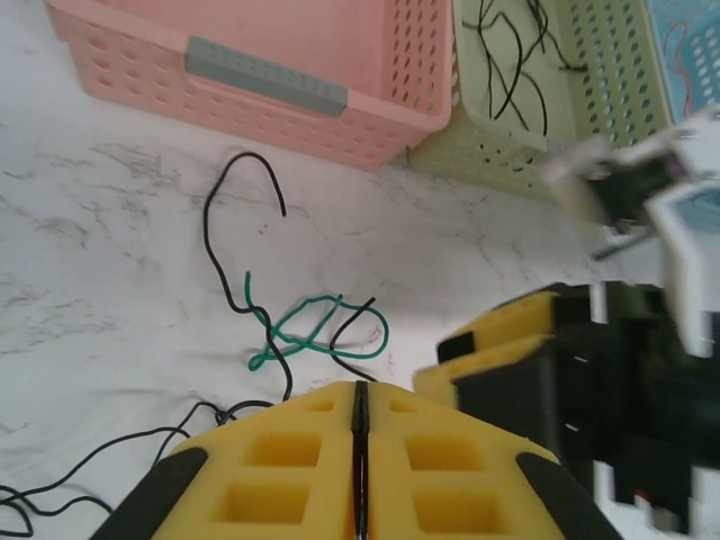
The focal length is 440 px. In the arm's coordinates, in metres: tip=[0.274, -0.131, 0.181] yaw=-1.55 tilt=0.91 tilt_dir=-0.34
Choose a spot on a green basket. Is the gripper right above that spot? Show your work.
Green basket: at (615, 100)
Going straight down, the gripper lands at: (237, 409)
Offset right in the picture ≈ 0.302 m
Offset up in the picture ≈ 0.270 m
Picture right, in the arm's axes = (cos(yaw), sin(yaw)) = (cos(-1.55), sin(-1.55)) = (0.021, -1.000)
Picture up, in the arm's axes = (-sin(yaw), cos(yaw)) = (1.000, 0.021)
Move = offset right * picture right + offset up * picture up = 0.302 * (0.021, -1.000) + 0.270 * (1.000, 0.021) = (0.276, -0.296) m
Target = tip + move = (0.274, -0.131) + (0.276, -0.296) = (0.550, -0.427) m
Length of the move = sqrt(0.276^2 + (-0.296)^2) = 0.405 m
Lined up (within 0.02 m)? 0.405 >= 0.02, so no
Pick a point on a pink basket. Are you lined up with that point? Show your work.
Pink basket: at (380, 53)
Going straight down, the gripper lands at: (237, 409)
Offset right in the picture ≈ 0.085 m
Offset up in the picture ≈ 0.274 m
Picture right, in the arm's axes = (cos(yaw), sin(yaw)) = (cos(-1.55), sin(-1.55)) = (0.021, -1.000)
Picture up, in the arm's axes = (-sin(yaw), cos(yaw)) = (1.000, 0.021)
Move = offset right * picture right + offset up * picture up = 0.085 * (0.021, -1.000) + 0.274 * (1.000, 0.021) = (0.276, -0.079) m
Target = tip + move = (0.274, -0.131) + (0.276, -0.079) = (0.550, -0.210) m
Length of the move = sqrt(0.276^2 + (-0.079)^2) = 0.287 m
Lined up (within 0.02 m)? 0.287 >= 0.02, so no
